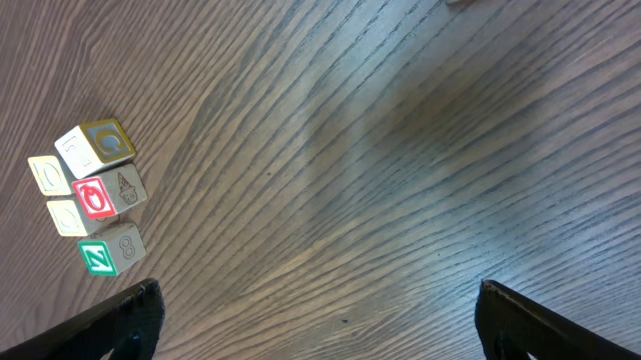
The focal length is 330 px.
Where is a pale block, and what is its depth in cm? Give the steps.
Position in the image: (112, 249)
Endpoints: (103, 229), (122, 271)
Span in the image = √((122 - 103)² + (271 - 229)²) = 46 px
Real span ≈ 3.8 cm
Depth = focal length · real span / span in the image = 330 · 3.8 / 46 = 27.3 cm
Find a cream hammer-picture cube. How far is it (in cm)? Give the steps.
Position in the image: (94, 146)
Endpoints: (83, 124), (104, 167)
Span in the image = √((104 - 83)² + (167 - 124)²) = 48 px
Real span ≈ 3.1 cm
Depth = focal length · real span / span in the image = 330 · 3.1 / 48 = 21.3 cm
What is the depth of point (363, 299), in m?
0.226
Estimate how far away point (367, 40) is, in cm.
16.9
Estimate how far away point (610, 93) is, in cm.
14.7
